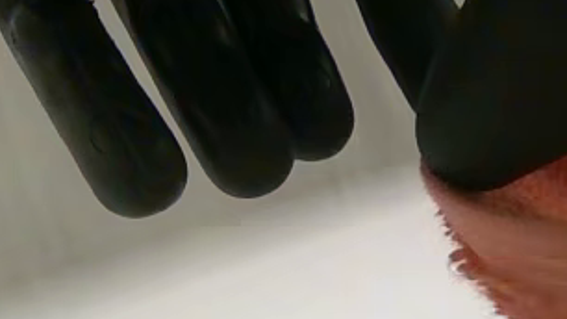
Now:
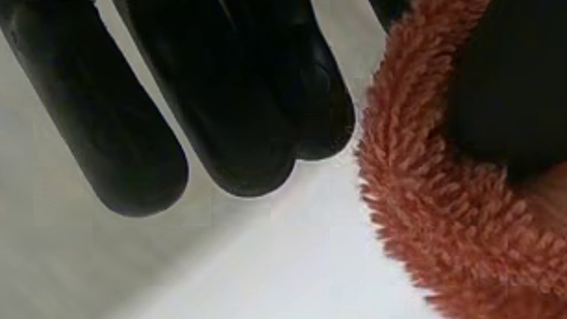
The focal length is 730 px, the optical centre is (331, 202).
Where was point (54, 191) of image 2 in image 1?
[19, 200]
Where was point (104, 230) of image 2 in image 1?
[55, 258]
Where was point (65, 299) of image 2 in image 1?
out of view
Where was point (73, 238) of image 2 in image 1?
[19, 254]
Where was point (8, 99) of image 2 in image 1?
[9, 89]
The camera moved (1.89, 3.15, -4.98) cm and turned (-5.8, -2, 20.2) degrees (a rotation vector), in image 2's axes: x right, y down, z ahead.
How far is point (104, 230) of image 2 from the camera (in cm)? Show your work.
Same point in image 1: (55, 258)
Lens distortion: small
With the camera's turn undone = (55, 258) rotated by (5.8, 2, -20.2) degrees = (108, 271)
Parallax in y = 271 - 230 = 41 px
Pixels from centre = 271 - 202 = 69 px
Depth = (focal length * move down - pixels from centre * move ahead) / parallax = (730 * 3.15 - 69 * (-4.98)) / 41 = (2299.5 - (-343.62)) / 41 = 2643.12 / 41 = 64.5 cm
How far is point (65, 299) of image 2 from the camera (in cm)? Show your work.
Same point in image 1: out of view, so can't triangulate
Depth: about 63.0 cm
